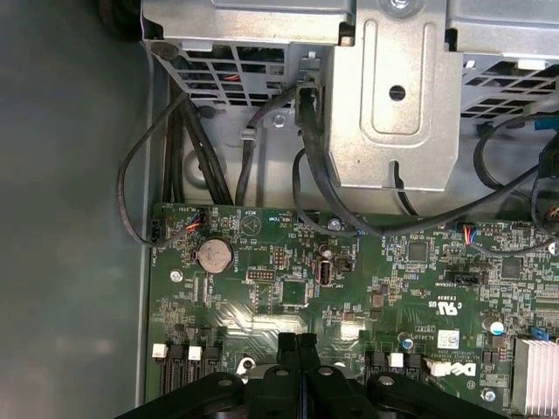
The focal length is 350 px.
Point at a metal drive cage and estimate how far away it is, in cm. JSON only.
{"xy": [393, 106], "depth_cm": 12.8}
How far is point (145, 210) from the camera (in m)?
0.20
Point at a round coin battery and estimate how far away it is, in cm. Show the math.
Pixel: (213, 254)
Opposite edges: (196, 256), (232, 256)
Size in pixels = 232 - 196 = 36 px
Physical size ≈ 2.2 cm
Depth = focal length · physical size / size in pixels = 350 · 2.2 / 36 = 21.4 cm
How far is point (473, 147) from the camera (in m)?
0.22
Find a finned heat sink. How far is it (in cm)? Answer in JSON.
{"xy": [534, 372], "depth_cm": 20.1}
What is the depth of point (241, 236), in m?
0.21
